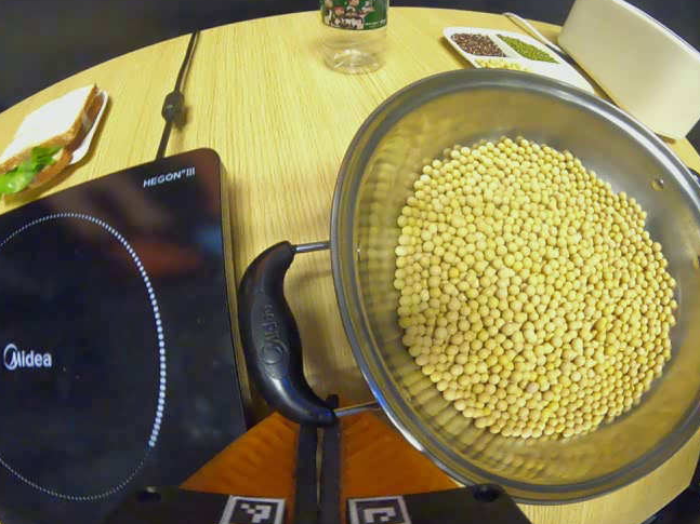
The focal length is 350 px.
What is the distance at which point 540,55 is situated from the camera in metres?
0.272

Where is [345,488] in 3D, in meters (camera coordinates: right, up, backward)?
(0.001, -0.070, -0.074)

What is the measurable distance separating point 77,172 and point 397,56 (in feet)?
1.038

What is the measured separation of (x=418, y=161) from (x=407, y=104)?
4.3 centimetres

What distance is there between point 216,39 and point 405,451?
45.0 centimetres

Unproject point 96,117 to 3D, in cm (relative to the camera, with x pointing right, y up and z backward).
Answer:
(-24.2, 16.1, -23.6)

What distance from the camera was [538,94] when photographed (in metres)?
0.176

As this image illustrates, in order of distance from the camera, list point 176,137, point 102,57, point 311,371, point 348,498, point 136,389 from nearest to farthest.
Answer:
point 348,498
point 136,389
point 311,371
point 176,137
point 102,57

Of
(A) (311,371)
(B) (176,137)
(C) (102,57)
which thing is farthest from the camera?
(C) (102,57)

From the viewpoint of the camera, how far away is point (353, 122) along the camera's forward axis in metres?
0.233

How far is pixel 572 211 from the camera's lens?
18.5 cm

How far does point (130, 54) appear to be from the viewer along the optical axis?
0.299 metres

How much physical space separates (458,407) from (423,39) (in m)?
0.380

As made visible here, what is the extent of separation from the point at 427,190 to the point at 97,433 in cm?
22.5

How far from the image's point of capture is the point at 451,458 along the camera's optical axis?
9.6 cm

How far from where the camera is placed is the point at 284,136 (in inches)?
8.81

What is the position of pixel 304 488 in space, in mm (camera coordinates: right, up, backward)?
(-10, -69, -72)

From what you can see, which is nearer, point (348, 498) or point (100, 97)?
point (348, 498)

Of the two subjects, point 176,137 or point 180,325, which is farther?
point 176,137

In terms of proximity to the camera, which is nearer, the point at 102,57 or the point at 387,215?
the point at 387,215

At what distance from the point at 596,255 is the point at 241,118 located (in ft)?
0.891

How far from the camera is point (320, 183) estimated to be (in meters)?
0.210

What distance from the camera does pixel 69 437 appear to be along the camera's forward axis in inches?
3.94
